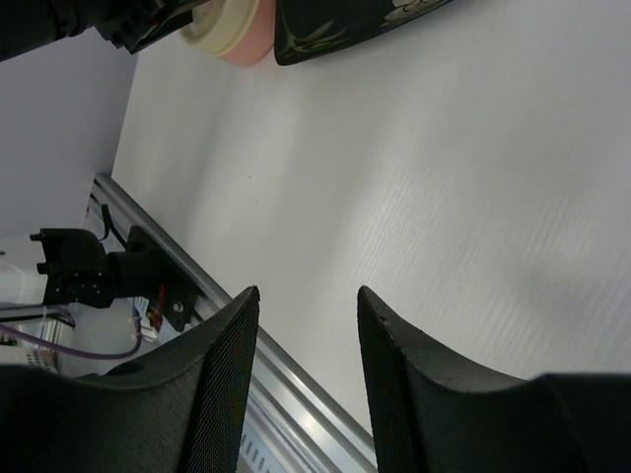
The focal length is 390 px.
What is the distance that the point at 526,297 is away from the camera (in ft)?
0.794

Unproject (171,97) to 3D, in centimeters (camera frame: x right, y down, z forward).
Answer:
(-20.6, -20.4, 54.8)

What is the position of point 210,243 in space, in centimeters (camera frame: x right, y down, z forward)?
(-12.8, 0.5, 47.3)

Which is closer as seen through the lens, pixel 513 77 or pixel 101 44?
pixel 513 77

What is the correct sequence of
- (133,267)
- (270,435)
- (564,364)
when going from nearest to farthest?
(564,364) → (270,435) → (133,267)

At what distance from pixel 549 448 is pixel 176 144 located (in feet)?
1.845

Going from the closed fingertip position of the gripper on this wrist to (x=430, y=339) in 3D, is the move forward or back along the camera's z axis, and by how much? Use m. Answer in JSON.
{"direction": "back", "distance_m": 0.054}

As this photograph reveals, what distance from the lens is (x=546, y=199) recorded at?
0.237 m

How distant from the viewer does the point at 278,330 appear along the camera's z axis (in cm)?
39.0

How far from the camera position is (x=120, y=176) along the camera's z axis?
653 mm

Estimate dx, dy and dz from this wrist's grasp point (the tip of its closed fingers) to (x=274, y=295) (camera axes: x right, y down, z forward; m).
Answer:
(-0.038, 0.036, 0.246)

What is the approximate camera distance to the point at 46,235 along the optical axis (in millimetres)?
443

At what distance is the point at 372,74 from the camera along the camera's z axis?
0.324m

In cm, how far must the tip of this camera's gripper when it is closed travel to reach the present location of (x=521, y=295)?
16.6

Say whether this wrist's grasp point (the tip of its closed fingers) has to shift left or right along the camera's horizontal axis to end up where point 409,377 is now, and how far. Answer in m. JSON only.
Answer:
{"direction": "right", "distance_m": 0.021}

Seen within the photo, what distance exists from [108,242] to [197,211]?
0.853 ft

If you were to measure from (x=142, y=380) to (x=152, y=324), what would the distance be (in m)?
0.535

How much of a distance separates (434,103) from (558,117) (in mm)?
85

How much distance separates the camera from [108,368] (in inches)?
25.15

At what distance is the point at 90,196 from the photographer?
74.1cm

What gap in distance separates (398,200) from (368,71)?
0.116 metres

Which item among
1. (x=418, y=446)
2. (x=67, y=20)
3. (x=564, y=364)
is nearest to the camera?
(x=418, y=446)

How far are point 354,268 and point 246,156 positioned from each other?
0.624 feet

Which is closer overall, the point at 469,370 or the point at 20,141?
the point at 469,370

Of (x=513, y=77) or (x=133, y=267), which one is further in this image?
(x=133, y=267)

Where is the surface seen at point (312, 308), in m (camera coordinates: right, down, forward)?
(-0.003, 0.064, 0.361)

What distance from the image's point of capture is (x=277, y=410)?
1.263 feet
